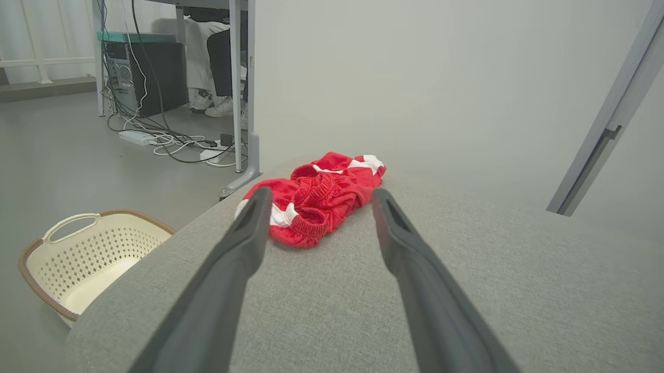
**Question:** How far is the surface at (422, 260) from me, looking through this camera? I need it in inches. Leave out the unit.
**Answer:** 2.9

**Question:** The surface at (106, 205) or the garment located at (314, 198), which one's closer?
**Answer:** garment located at (314, 198)

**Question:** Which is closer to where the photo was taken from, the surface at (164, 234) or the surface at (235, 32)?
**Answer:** surface at (164, 234)

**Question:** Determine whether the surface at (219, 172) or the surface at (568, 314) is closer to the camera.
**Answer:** surface at (568, 314)

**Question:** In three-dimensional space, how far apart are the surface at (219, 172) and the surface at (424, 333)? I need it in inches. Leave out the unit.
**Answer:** 50.0

